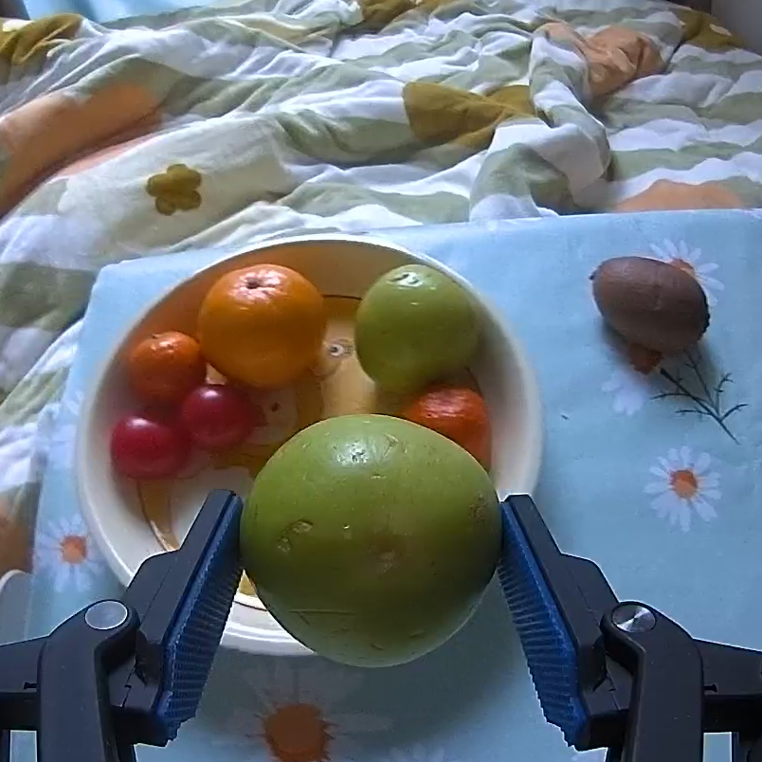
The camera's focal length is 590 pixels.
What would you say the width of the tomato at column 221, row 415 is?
~0.031 metres
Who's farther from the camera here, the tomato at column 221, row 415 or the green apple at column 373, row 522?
the tomato
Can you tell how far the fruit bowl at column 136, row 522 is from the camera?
~0.228 metres
